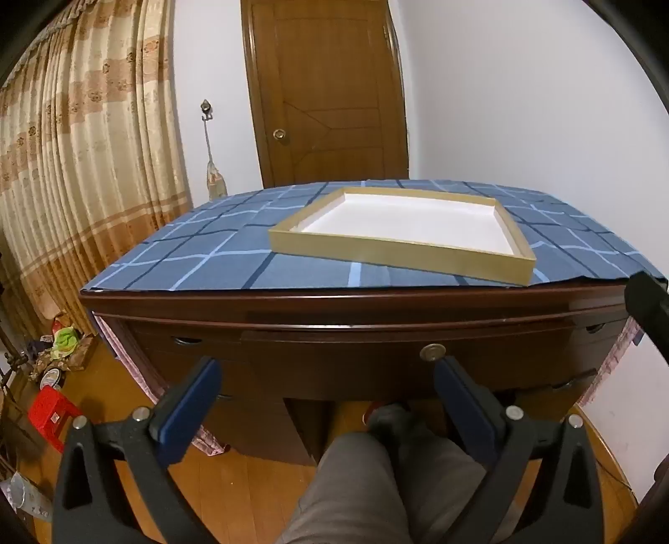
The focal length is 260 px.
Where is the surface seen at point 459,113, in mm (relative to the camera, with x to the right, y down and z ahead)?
(617, -794, 867)

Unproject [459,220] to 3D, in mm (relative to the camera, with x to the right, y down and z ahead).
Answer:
(212, -102, 359)

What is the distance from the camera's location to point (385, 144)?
131.7 cm

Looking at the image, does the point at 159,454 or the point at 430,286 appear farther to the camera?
the point at 430,286

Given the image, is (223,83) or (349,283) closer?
(349,283)

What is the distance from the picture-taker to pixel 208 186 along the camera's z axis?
49.51 inches

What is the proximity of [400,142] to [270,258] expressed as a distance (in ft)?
4.579

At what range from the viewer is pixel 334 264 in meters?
0.274

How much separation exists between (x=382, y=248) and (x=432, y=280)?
0.200 ft

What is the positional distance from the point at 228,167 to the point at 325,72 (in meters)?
0.781

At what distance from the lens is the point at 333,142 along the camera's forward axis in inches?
50.88

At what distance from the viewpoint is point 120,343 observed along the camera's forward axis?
401 millimetres

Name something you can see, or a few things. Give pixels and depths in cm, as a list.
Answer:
- closed drawer (415, 358): 26.5 cm

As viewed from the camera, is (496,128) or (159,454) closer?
(159,454)

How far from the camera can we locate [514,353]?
25.1 centimetres

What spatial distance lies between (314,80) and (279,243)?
1327 millimetres

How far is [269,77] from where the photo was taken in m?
1.030

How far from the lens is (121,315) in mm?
314
